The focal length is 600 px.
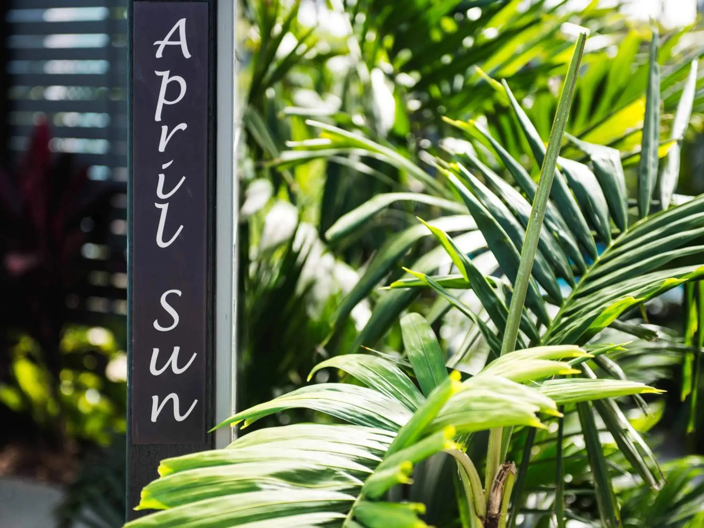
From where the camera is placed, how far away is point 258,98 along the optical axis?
115 centimetres

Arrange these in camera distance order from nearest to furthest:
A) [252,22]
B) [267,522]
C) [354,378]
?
1. [267,522]
2. [354,378]
3. [252,22]

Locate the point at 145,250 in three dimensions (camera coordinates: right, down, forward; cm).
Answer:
(-20, -1, 57)

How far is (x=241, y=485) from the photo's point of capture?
1.17 ft

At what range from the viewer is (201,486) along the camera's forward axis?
0.36 m

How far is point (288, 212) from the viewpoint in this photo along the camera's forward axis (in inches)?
42.7

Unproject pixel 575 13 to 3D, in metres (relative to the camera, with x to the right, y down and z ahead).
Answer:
(0.37, -0.42, 1.00)

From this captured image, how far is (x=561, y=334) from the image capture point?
533mm

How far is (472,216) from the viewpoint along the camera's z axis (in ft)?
1.92

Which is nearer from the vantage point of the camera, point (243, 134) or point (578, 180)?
point (578, 180)

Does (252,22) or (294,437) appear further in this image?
(252,22)

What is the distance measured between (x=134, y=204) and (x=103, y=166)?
1.87 m

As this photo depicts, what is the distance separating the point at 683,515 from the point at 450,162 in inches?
26.4

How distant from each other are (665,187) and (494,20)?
47cm

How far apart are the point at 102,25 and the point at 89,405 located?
4.54 ft

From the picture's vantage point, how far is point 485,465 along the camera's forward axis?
30.9 inches

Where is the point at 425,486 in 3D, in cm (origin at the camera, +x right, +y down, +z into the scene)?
(10, 31, 83)

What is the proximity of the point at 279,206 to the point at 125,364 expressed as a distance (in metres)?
1.34

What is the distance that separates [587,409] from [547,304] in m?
0.32

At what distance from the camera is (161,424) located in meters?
0.58

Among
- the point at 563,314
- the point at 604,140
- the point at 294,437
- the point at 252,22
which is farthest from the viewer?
the point at 252,22

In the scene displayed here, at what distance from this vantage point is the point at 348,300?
2.25 ft
